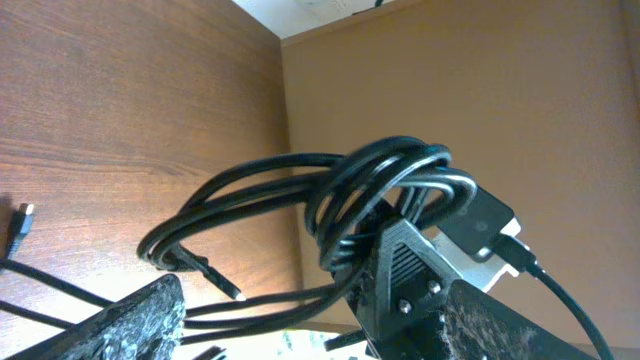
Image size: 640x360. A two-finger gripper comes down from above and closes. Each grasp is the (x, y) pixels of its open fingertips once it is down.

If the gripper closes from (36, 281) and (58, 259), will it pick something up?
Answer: No

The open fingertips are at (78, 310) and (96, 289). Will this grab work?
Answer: Yes

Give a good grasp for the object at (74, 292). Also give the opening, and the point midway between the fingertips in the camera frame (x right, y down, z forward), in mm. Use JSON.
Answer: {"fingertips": [[65, 305], [83, 280]], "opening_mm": 32, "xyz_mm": [-295, 135, 386]}

